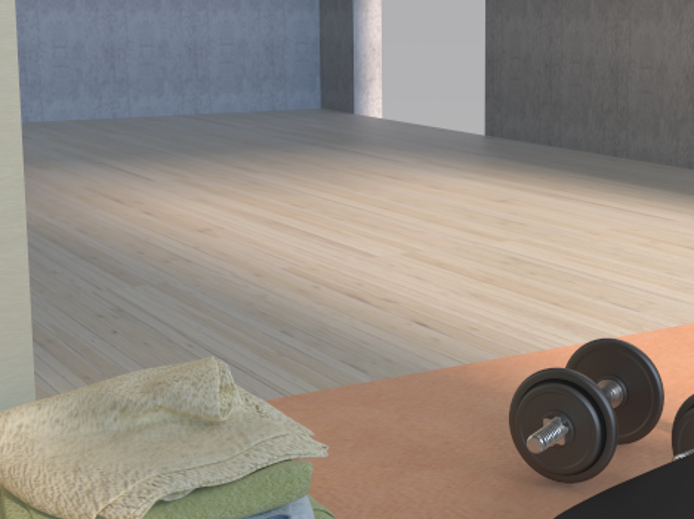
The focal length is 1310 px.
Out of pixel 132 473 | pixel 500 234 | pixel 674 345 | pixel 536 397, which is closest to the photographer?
pixel 132 473

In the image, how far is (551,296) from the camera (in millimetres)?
3165

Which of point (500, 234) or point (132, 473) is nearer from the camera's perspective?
point (132, 473)

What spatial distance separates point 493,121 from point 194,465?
5253 millimetres

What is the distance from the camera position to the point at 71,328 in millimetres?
2951

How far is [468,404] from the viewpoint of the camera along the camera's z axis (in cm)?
234

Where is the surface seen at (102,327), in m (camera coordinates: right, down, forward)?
(-0.53, 0.15, 2.96)

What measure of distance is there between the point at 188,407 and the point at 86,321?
4.29ft

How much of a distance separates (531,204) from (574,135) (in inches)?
65.8

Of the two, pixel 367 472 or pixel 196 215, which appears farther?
pixel 196 215

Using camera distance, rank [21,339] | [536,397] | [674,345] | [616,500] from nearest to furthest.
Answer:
[616,500]
[536,397]
[21,339]
[674,345]

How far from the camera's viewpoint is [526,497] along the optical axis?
1.91 m

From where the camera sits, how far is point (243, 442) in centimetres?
170

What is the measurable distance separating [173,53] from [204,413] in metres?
6.38

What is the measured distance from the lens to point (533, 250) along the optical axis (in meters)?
3.73

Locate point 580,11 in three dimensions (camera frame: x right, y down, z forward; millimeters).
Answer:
(1078, -1151, 5963)

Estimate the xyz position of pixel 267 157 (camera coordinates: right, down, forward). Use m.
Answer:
(-0.35, -0.46, 5.92)

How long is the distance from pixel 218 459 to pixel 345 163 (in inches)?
162

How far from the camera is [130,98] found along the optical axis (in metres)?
7.84

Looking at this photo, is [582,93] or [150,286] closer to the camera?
[150,286]

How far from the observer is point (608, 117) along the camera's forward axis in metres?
5.87

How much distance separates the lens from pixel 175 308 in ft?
10.2

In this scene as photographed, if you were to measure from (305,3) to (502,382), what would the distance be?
6.09m
